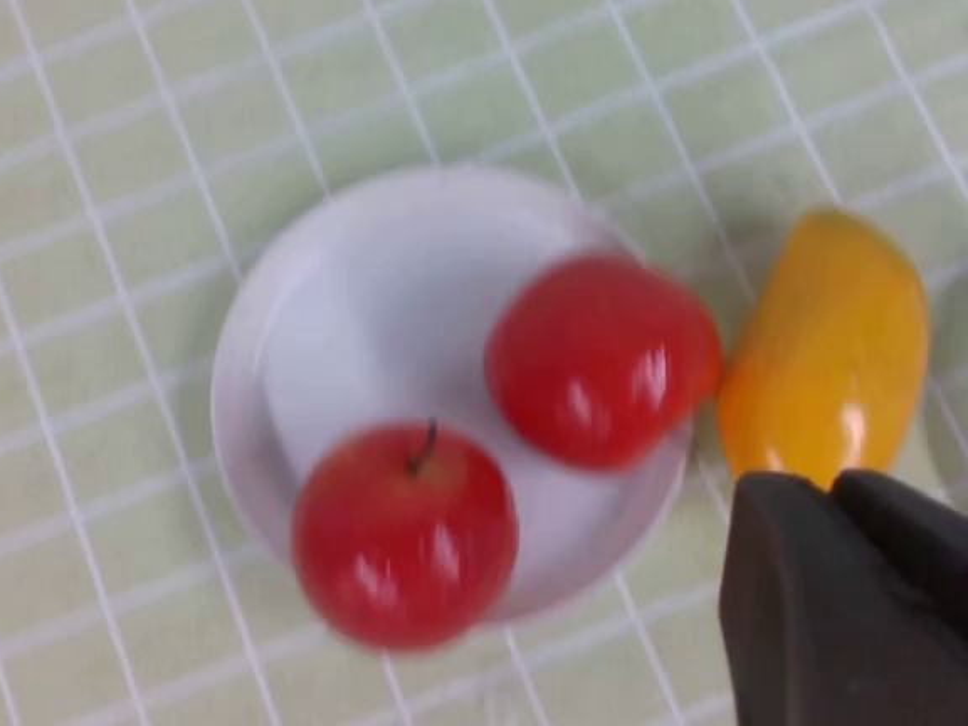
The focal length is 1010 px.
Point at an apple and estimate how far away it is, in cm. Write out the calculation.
Position in the image: (405, 533)
Opposite edges: (405, 422), (405, 649)
Size in pixels = 649 − 422 = 227 px
Actual size ≈ 7.5 cm
Depth = focal length × actual size ÷ size in pixels = 1010 × 7.5 ÷ 227 = 33.4 cm
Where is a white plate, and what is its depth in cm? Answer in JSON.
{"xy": [357, 326], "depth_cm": 41.7}
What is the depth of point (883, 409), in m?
0.347
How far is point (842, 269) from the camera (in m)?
0.360
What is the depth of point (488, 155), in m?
0.429
